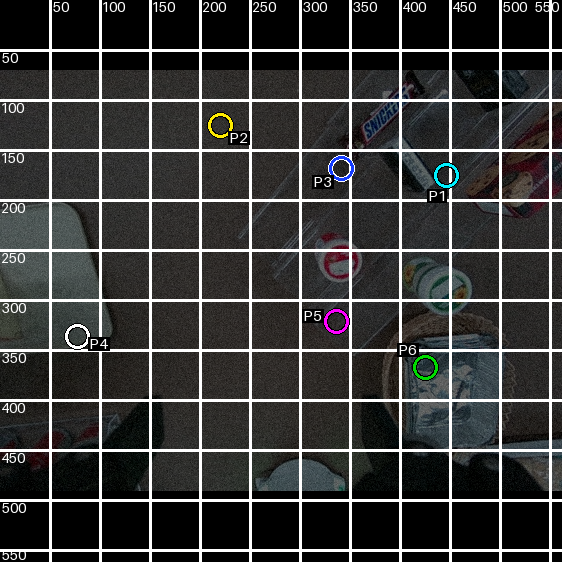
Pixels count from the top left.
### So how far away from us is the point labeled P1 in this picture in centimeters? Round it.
It's about 56 cm away.

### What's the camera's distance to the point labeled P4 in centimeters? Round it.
It's 64 cm away.

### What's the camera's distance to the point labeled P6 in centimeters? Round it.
It's about 60 cm away.

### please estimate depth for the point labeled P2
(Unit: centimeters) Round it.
The camera is 54 cm from the point labeled P2.

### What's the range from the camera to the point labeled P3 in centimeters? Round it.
Looks like 57 cm.

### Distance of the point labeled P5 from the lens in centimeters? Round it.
I'd estimate 62 cm.

